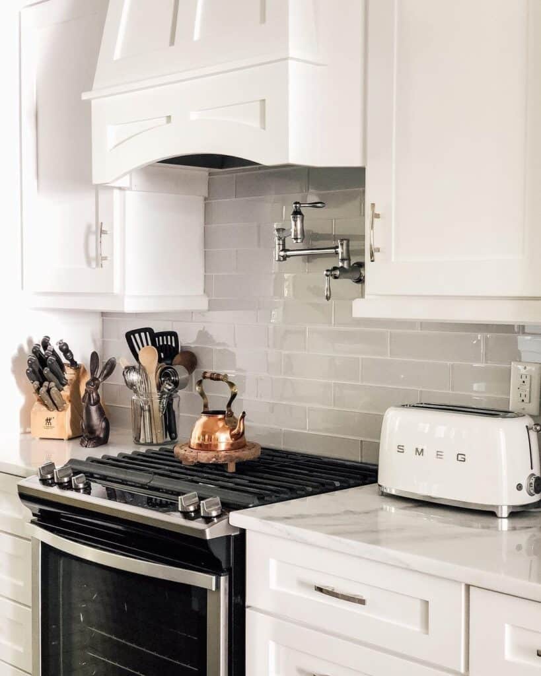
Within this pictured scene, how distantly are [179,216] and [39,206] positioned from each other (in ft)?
1.79

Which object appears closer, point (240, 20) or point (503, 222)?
point (503, 222)

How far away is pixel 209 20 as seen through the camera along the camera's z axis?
92.4 inches

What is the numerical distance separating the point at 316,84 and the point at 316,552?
1.10m

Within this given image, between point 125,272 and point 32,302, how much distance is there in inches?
21.1

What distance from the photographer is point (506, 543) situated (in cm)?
178

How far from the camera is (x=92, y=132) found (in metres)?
2.68

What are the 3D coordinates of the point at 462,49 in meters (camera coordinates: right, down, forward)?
(0.41, -0.62, 1.94)

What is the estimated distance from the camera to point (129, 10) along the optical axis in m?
2.59

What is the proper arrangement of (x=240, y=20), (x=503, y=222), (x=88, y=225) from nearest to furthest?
(x=503, y=222) → (x=240, y=20) → (x=88, y=225)

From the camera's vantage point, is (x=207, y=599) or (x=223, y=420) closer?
(x=207, y=599)

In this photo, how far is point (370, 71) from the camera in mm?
2121

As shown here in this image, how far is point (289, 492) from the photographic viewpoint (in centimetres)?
221

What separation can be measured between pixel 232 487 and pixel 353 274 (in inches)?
27.0

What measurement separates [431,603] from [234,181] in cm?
163

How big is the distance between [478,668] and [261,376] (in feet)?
4.53

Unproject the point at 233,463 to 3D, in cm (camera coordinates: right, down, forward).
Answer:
(-10, 34, 246)

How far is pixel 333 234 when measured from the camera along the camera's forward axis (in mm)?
2617

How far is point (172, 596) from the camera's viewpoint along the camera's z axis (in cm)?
212

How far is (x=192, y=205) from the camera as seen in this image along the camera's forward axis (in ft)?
9.80

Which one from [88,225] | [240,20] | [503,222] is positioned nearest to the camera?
[503,222]

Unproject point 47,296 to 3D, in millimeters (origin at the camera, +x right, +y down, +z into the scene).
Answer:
(-780, -147, 3166)
